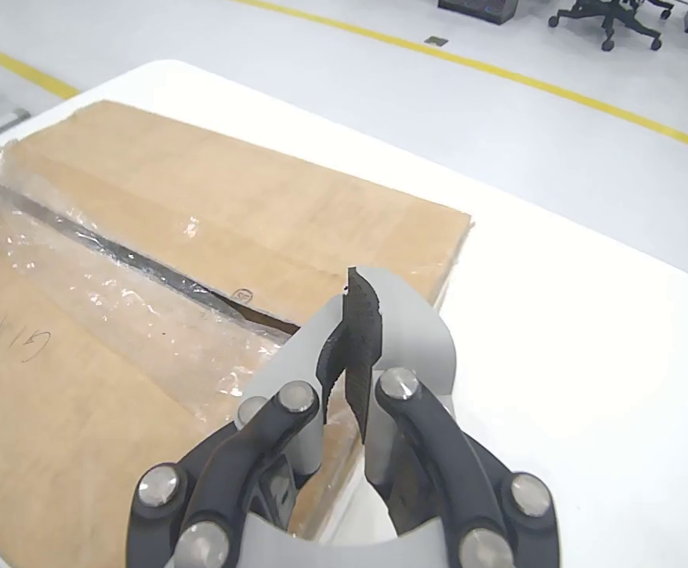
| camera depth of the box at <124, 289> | 0.19 m |
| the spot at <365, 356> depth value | 0.10 m |
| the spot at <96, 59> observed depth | 2.06 m |
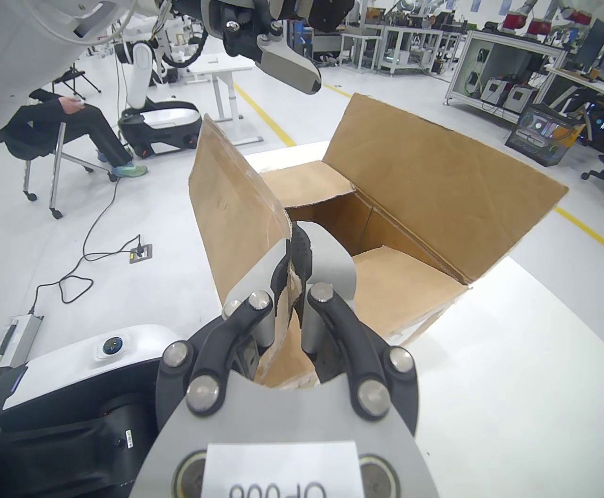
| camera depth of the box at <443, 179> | 0.26 m |
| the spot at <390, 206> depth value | 0.31 m |
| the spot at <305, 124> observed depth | 2.47 m |
